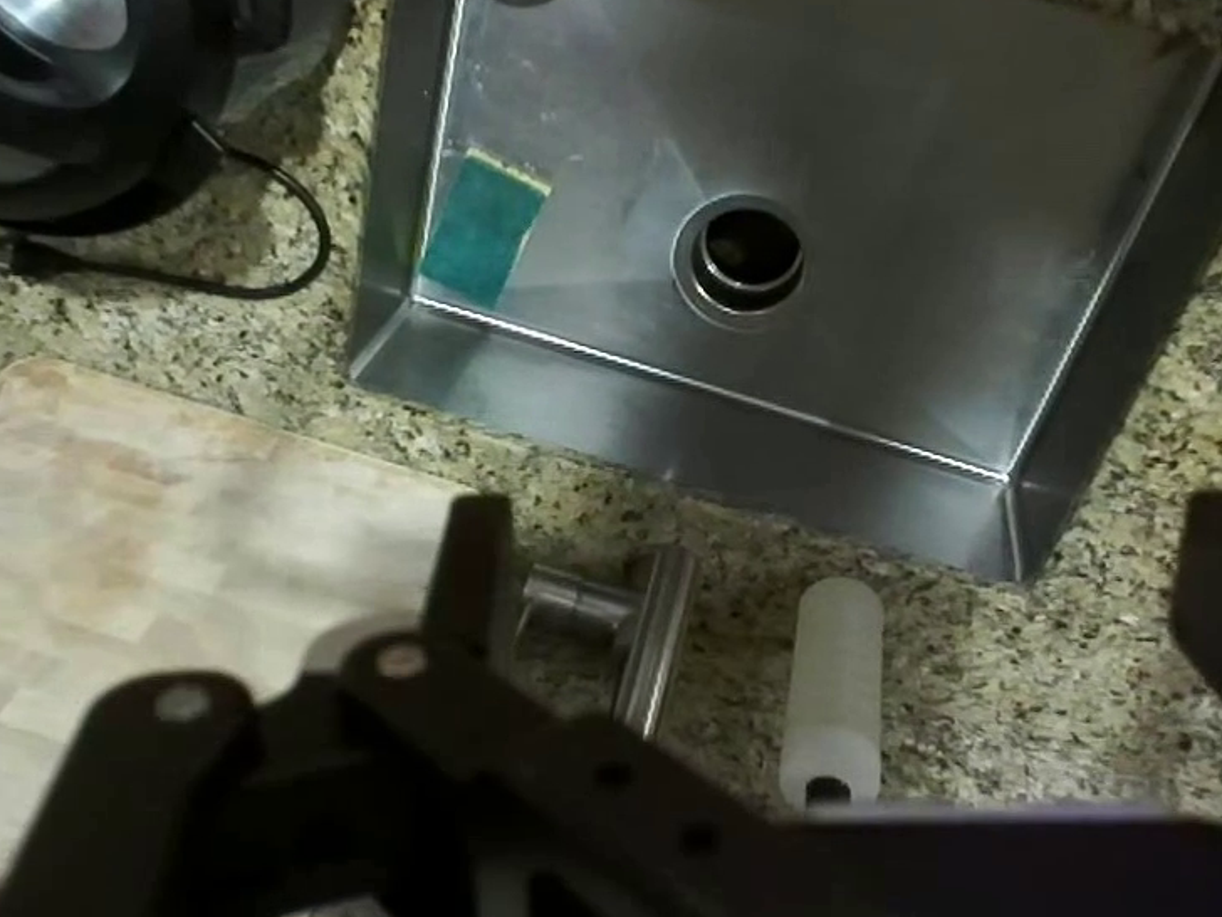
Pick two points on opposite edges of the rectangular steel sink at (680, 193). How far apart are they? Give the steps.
True size ~ 53.2 cm
Opposite edges: (376, 106), (1168, 333)
Size in the image = sqrt((1168 - 376)**2 + (333 - 106)**2) = 824 px
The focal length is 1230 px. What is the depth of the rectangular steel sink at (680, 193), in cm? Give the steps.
Distance from the camera = focal length * true size / size in the image = 1230 * 53.2 / 824 = 79.4 cm
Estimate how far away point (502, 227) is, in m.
0.962
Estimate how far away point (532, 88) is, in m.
0.906
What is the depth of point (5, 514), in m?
0.816
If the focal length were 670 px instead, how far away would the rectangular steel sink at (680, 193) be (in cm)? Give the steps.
Distance from the camera = focal length * true size / size in the image = 670 * 53.2 / 824 = 43.3 cm
